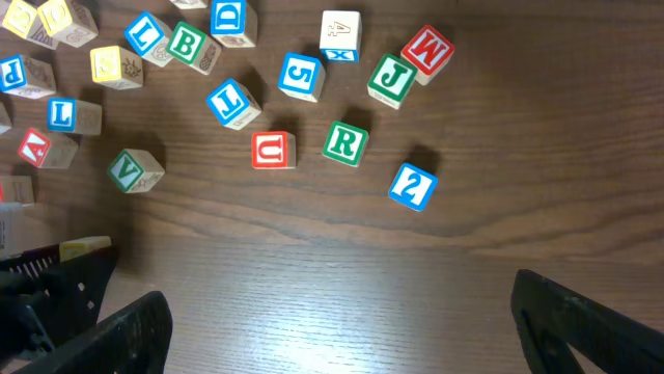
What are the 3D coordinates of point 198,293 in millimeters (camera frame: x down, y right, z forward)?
(106, -127, 328)

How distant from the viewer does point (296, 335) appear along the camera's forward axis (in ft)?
1.029

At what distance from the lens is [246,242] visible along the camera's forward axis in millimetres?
319

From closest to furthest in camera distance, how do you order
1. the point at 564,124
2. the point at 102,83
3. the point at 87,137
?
the point at 564,124, the point at 102,83, the point at 87,137

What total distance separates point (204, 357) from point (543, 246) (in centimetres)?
32.7

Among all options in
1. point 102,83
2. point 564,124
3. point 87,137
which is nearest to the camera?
point 564,124

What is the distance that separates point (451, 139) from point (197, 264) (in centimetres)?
26.3

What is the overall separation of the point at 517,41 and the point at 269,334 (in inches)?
13.30

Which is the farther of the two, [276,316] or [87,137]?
[87,137]

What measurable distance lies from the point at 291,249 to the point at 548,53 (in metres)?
0.274

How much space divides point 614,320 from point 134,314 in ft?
0.340

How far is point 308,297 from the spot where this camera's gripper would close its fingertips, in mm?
227

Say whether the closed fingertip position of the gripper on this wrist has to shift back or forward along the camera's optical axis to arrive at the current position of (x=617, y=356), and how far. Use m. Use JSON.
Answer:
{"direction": "back", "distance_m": 0.034}

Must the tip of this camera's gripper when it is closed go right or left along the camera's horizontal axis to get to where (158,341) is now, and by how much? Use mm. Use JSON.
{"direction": "left", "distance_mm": 46}

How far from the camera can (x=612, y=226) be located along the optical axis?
26.8 centimetres

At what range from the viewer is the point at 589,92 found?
268 millimetres

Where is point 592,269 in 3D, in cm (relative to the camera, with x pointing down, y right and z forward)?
(6.8, 21.5, 27.1)

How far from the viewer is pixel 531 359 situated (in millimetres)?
86

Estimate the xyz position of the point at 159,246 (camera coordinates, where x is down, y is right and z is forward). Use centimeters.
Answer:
(6.1, -16.9, 33.3)

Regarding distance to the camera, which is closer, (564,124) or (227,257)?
(564,124)

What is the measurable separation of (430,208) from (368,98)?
0.360 feet

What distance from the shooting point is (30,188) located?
0.351 metres

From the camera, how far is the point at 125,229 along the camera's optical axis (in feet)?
1.111

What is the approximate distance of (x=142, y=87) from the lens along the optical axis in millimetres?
330

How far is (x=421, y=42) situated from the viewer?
258 millimetres

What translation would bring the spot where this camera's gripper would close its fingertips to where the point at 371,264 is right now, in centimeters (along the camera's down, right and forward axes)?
(3.5, 3.9, 20.5)

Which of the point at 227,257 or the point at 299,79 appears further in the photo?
the point at 227,257
